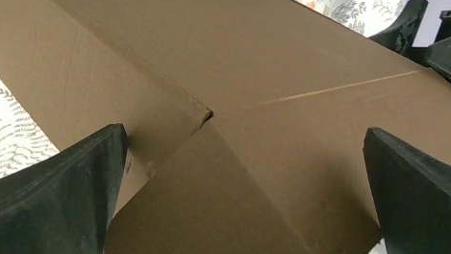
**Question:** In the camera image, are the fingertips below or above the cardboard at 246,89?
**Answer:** below

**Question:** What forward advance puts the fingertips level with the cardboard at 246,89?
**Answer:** 14 millimeters

